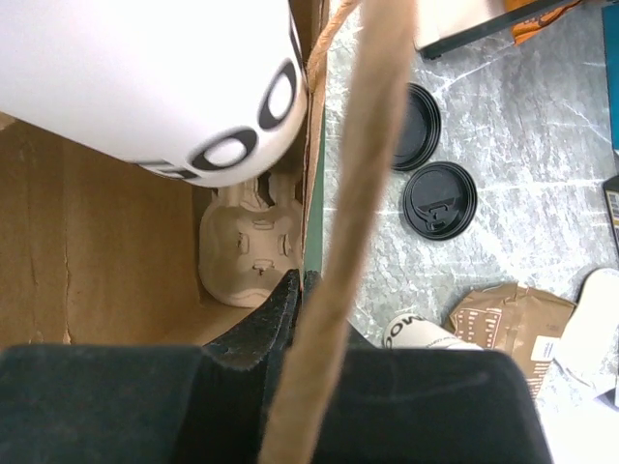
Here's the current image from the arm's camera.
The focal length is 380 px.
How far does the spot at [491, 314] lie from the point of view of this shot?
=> 48.6 centimeters
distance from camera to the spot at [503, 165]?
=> 46.6 centimeters
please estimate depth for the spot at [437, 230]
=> 45.6 centimeters
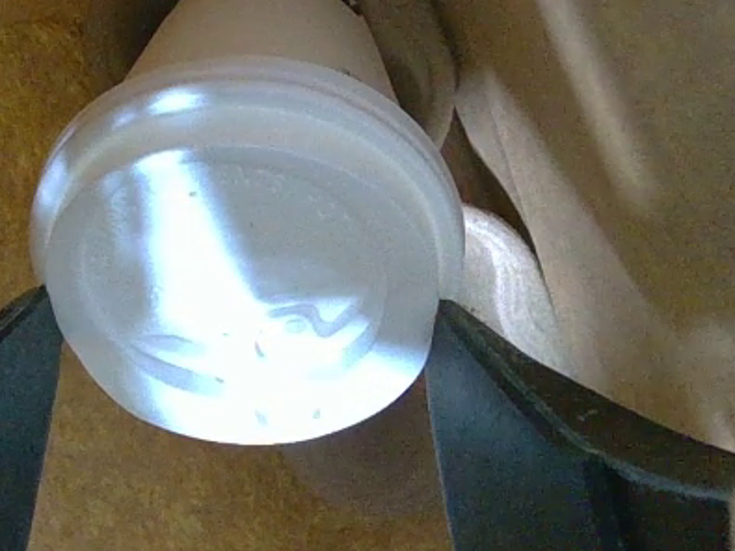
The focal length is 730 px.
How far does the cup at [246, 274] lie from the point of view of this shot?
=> 13.5 centimeters
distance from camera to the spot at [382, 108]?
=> 12.9 centimeters
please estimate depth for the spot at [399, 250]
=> 13.4 centimeters
